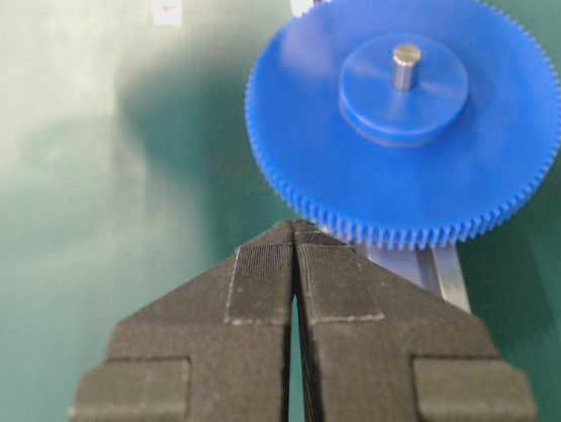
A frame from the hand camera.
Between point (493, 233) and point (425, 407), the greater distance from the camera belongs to point (493, 233).
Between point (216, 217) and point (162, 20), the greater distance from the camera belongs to point (162, 20).
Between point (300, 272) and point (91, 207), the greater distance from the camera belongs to point (91, 207).
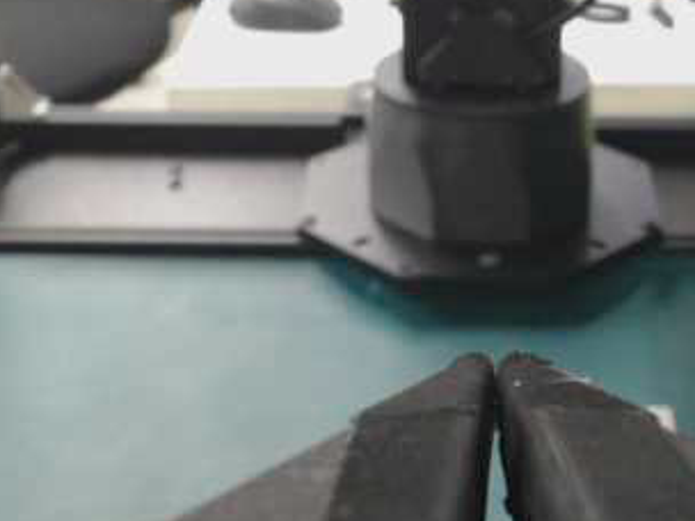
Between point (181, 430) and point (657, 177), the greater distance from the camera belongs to point (657, 177).
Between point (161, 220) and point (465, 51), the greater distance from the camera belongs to point (161, 220).
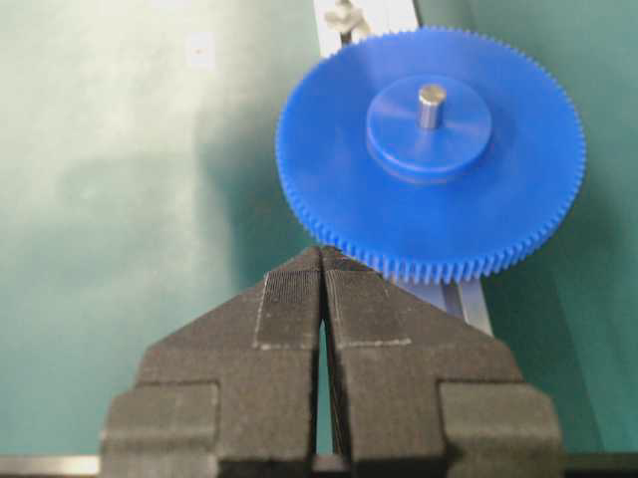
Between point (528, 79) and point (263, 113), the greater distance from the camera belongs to point (263, 113).
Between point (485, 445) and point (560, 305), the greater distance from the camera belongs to point (560, 305).
